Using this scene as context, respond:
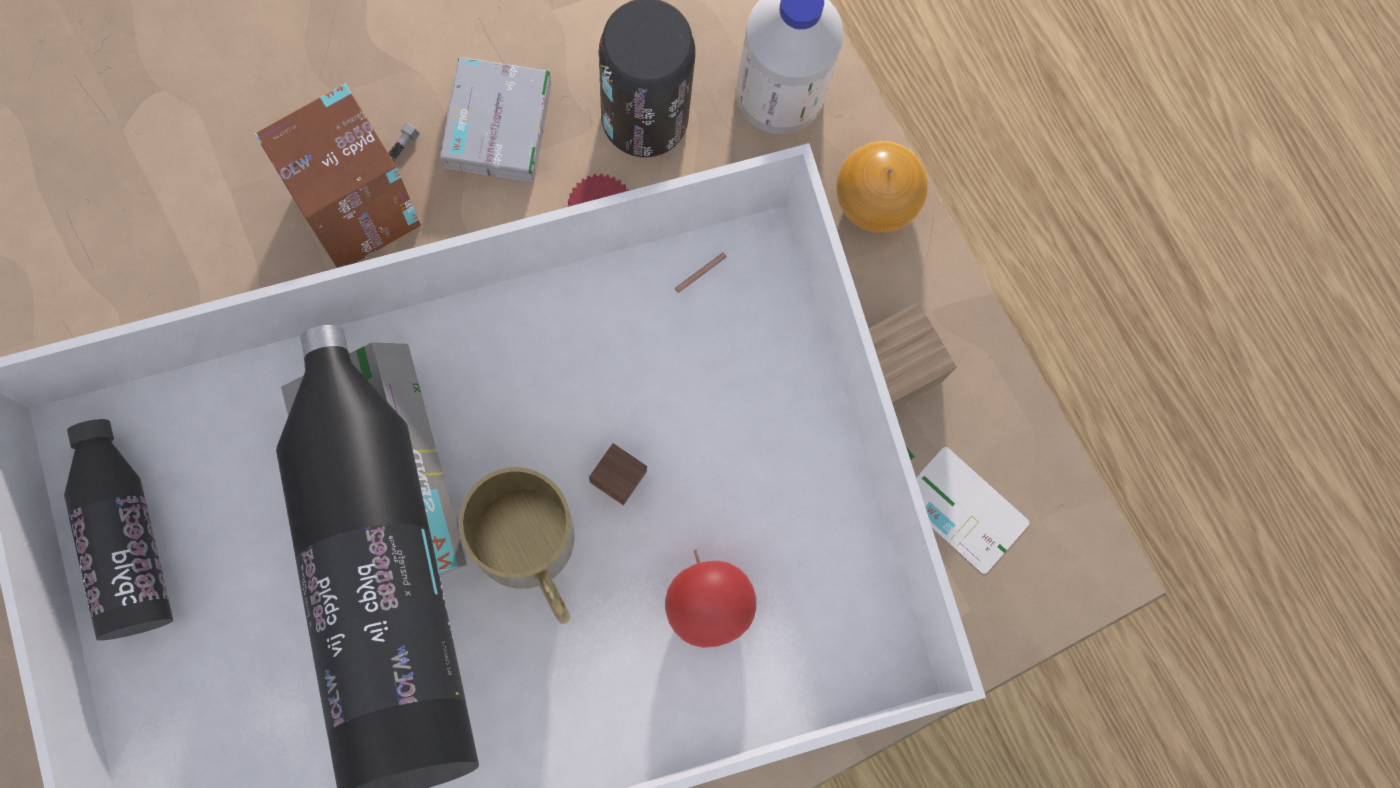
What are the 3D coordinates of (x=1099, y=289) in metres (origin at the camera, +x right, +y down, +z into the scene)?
(0.479, -0.125, 1.957)

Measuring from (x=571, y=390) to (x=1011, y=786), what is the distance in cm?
88.0

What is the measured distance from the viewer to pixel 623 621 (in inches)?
47.03

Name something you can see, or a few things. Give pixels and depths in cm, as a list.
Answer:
- jar (646,77): 111.9 cm
- bottle (370,581): 101.7 cm

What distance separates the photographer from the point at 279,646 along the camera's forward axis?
3.870ft

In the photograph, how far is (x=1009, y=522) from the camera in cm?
122.4

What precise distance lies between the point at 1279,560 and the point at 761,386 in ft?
3.09

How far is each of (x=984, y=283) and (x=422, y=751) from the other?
22.16 inches

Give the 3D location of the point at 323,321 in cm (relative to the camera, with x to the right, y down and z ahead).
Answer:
(-27.8, -5.4, 120.6)

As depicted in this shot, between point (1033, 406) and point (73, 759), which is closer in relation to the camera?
point (73, 759)

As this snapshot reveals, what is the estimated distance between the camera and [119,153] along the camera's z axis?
124.9cm

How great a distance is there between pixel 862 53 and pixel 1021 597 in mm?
973

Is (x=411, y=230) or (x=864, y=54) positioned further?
(x=864, y=54)

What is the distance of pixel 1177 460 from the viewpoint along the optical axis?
1.92m

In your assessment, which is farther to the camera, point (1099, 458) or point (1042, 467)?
point (1099, 458)

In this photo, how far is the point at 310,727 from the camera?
1170mm

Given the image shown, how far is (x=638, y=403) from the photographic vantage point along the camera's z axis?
1226 mm

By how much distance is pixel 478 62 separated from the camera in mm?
1247
